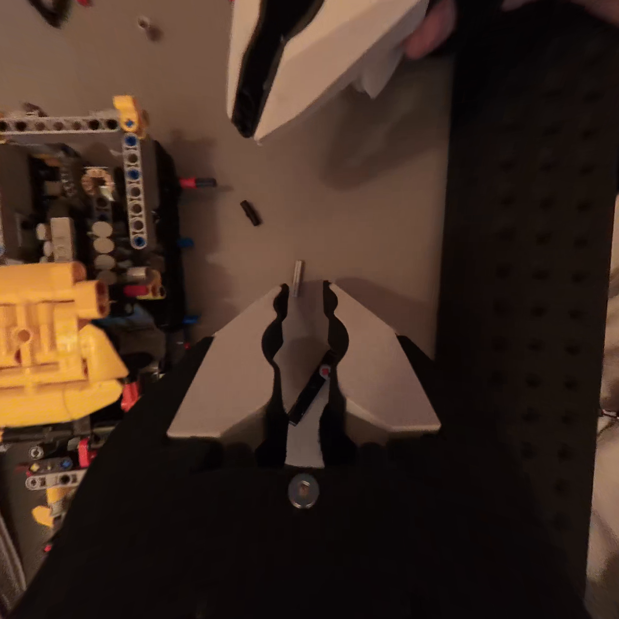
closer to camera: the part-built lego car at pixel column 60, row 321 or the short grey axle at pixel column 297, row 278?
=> Closer: the part-built lego car
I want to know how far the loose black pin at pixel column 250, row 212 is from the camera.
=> Depth: 16.2 cm.
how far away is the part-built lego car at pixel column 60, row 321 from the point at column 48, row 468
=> roughly 9.7 cm
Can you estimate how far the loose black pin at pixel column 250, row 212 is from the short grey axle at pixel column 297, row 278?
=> About 5.0 cm apart.
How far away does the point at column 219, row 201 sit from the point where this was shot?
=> Somewhere near 16.7 cm.
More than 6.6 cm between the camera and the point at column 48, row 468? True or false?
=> True.
